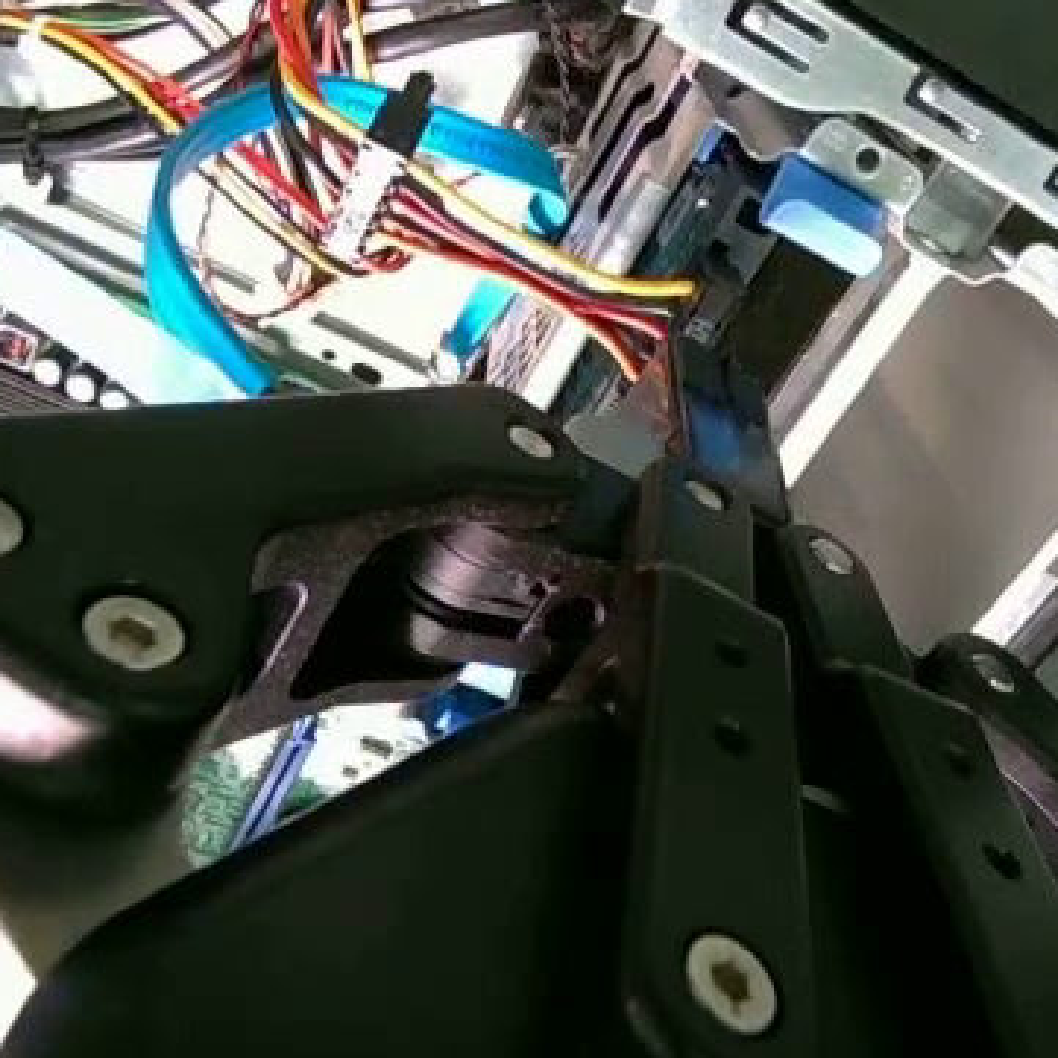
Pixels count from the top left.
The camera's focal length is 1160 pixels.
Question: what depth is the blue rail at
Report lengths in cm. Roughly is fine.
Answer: 15 centimetres

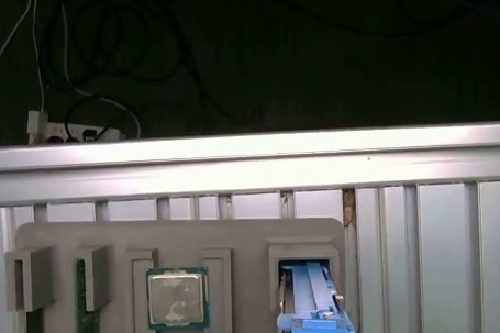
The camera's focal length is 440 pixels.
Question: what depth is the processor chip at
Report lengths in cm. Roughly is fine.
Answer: 26 centimetres

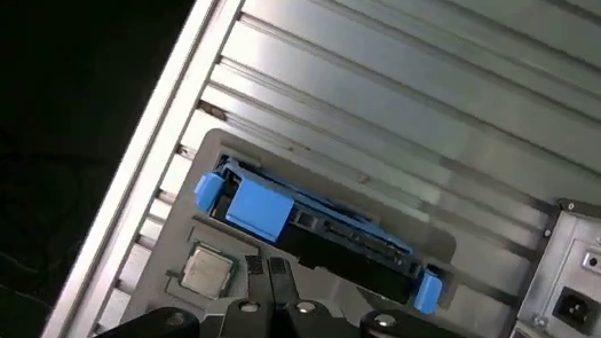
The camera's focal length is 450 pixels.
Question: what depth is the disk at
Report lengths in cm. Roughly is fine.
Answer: 21 centimetres

